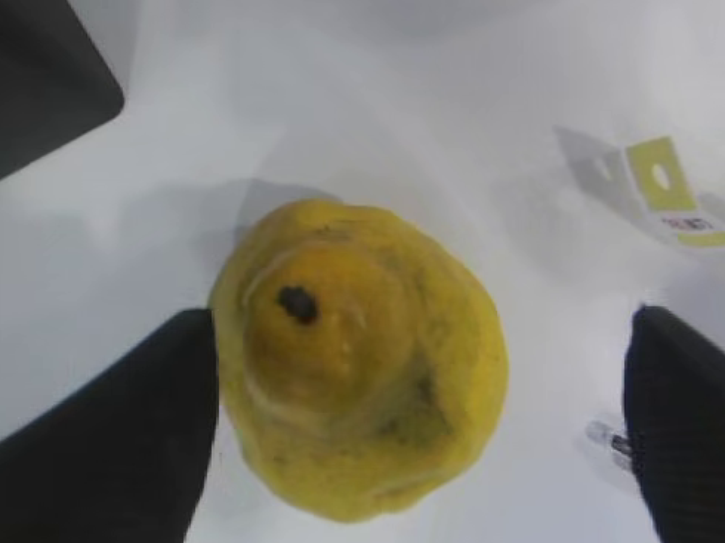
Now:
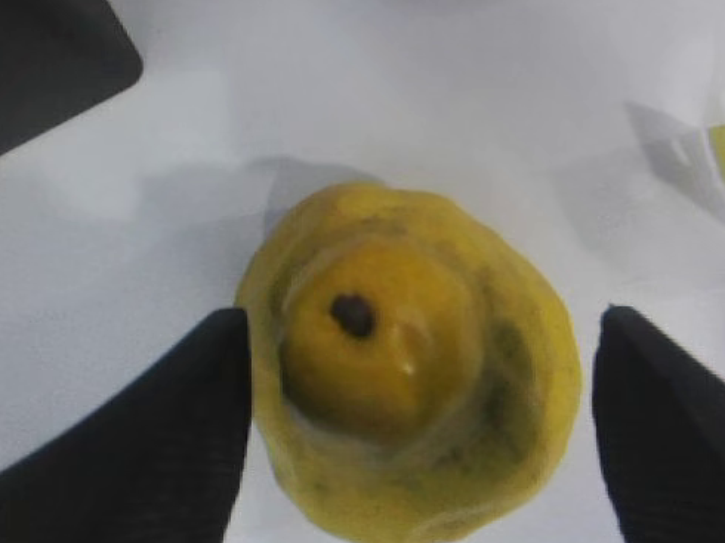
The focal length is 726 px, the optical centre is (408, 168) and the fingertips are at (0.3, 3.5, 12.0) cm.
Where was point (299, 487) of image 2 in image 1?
[262, 461]
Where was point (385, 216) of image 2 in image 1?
[334, 227]
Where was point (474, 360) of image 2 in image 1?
[405, 344]
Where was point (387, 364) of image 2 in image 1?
[328, 345]
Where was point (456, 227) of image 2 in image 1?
[397, 235]
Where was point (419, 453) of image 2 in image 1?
[360, 424]
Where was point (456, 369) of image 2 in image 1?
[388, 350]
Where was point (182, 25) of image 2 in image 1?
[160, 65]
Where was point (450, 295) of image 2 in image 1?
[384, 289]
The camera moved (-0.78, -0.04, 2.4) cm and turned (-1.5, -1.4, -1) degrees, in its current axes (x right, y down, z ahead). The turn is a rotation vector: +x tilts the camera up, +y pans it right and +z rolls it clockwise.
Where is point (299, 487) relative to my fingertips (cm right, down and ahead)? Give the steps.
In image 1: (262, 461)
Lens distortion: small
With the camera's turn undone = (262, 461) rotated by (1.5, 1.4, 1) degrees = (277, 435)
Parallax in y = 435 - 487 = -52 px
Pixels from centre = 435 - 168 = 267 px
Depth = (focal length · move down - pixels from centre · move ahead) / parallax = (726 · (-0.04) - 267 · 2.4) / (-52) = (-29.04 - 640.8) / (-52) = -669.84 / (-52) = 12.9 cm
Right of the camera = (x - centre x) · depth / focal length = (299 - 408) · 12.9 / 726 = -1.9 cm
Down from the camera = (y - centre y) · depth / focal length = (487 - 168) · 12.9 / 726 = 5.7 cm
From the fingertips = (right, down, depth) - fingertips = (-1.9, 5.7, 12.9) - (0.3, 3.5, 12.0) = (-2.2, 2.2, 0.9) cm
Between the fingers? no
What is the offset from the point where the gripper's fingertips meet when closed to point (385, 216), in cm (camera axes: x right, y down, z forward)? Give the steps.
In image 1: (334, 227)
Lens distortion: small
With the camera's turn undone = (334, 227) rotated by (1.5, 1.4, 1) degrees = (351, 207)
Parallax in x = 351 - 385 = -34 px
Pixels from centre = 351 - 408 = -57 px
Depth = (focal length · move right - pixels from centre · move ahead) / parallax = (726 · (-0.78) - (-57) · 2.4) / (-34) = (-566.28 - (-136.8)) / (-34) = -429.48 / (-34) = 12.6 cm
Right of the camera = (x - centre x) · depth / focal length = (385 - 408) · 12.6 / 726 = -0.4 cm
Down from the camera = (y - centre y) · depth / focal length = (216 - 168) · 12.6 / 726 = 0.8 cm
From the fingertips = (right, down, depth) - fingertips = (-0.4, 0.8, 12.6) - (0.3, 3.5, 12.0) = (-0.7, -2.7, 0.6) cm
Between the fingers? no
